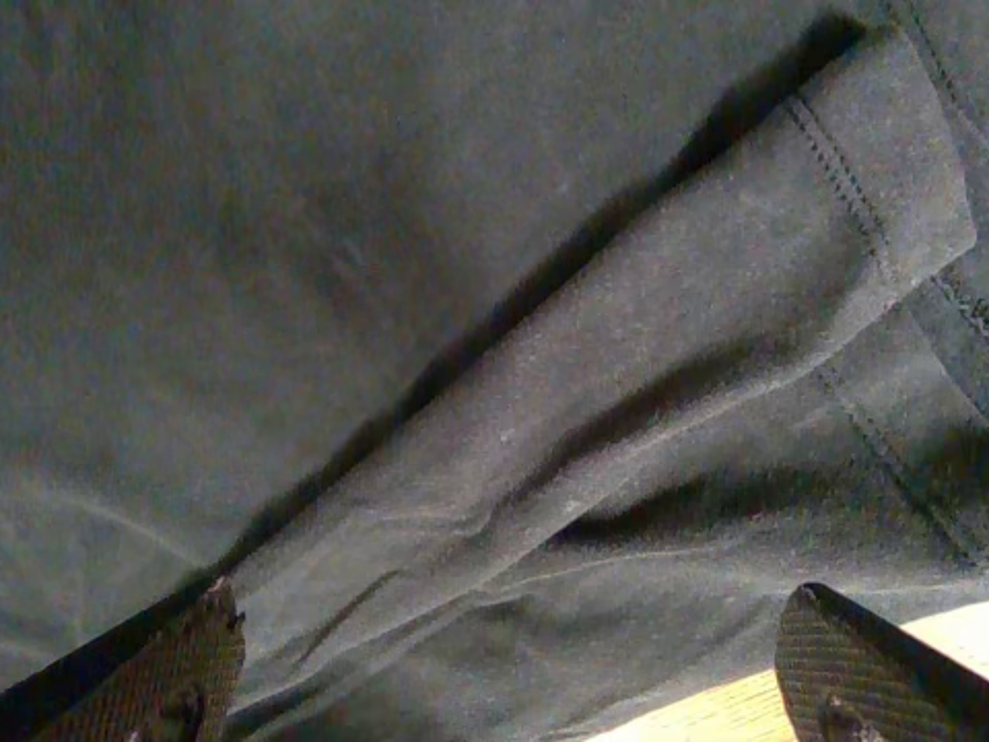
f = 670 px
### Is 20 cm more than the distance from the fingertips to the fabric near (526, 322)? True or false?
True.

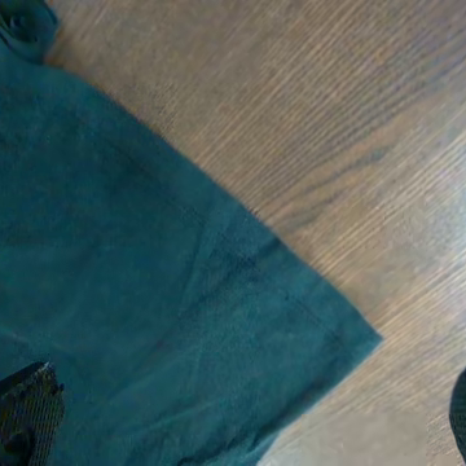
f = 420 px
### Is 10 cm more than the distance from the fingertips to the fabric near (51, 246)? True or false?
False.

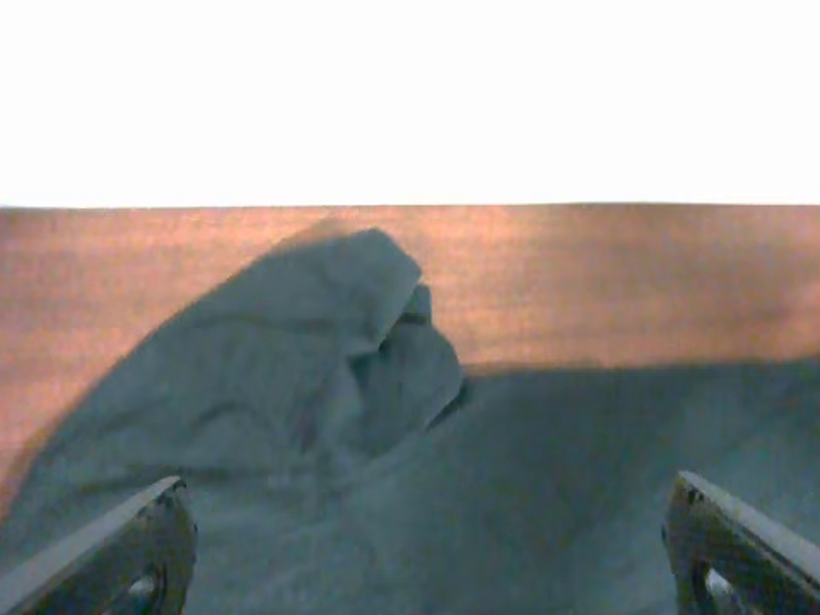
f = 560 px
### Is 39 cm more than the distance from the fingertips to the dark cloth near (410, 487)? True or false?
True.

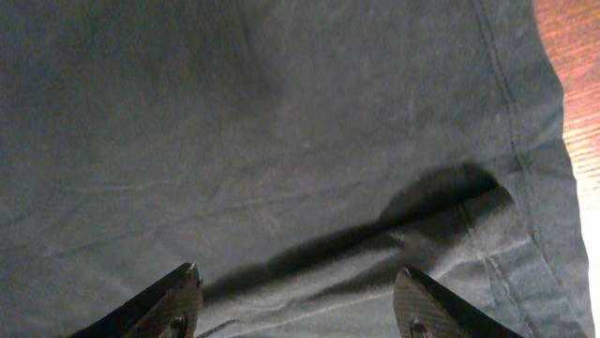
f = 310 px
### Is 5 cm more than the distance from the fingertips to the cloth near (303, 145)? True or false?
False.

